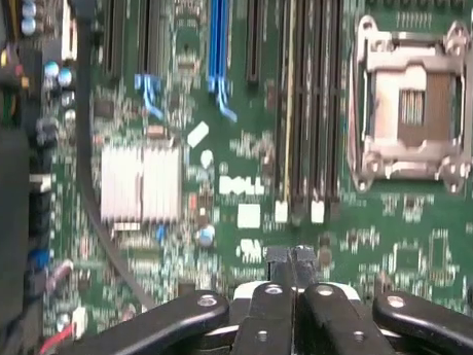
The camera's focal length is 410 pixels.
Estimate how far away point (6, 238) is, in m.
0.196
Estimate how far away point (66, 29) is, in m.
0.223
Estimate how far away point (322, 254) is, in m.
0.243
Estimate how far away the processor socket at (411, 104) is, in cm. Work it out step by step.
Actual size: about 8.6 cm
Edges: (410, 178), (413, 33)
Apparent size = sqrt((413 - 410)^2 + (178 - 33)^2) = 145 px
Distance = focal length * actual size / apparent size = 410 * 8.6 / 145 = 24.3 cm
